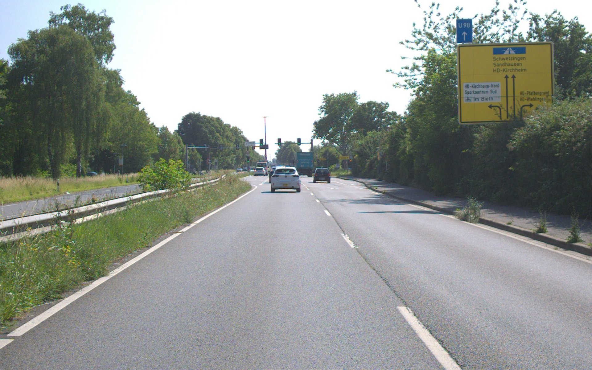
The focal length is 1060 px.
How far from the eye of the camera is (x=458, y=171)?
49992mm

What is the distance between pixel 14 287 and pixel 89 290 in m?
1.99

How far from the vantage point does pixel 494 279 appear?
46.9ft

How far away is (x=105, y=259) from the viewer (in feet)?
45.7

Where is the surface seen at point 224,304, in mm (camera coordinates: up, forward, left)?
(-1333, 11493, 763)

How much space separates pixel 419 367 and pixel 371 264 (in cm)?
809

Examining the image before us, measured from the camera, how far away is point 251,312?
10952mm

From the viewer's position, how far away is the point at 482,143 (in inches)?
1795

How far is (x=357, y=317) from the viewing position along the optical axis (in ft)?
34.8

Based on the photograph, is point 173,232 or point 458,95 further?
point 458,95

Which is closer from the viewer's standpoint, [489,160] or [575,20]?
[489,160]

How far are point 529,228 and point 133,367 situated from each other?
1747 centimetres

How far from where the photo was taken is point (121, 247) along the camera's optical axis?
623 inches

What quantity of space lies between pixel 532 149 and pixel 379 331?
27058 mm

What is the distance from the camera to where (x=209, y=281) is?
13878mm

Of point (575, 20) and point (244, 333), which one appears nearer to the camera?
point (244, 333)

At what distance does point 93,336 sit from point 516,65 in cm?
3248

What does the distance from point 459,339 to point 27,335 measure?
12.6 feet

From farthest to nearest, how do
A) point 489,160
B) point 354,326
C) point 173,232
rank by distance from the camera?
point 489,160
point 173,232
point 354,326

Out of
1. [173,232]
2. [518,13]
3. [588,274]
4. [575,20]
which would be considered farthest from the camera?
[518,13]

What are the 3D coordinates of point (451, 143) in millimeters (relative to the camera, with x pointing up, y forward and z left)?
(1760, 50035, -7453)

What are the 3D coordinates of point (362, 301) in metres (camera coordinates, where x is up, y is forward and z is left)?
(-1.35, 11.98, -0.77)

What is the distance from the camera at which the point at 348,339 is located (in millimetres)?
9330
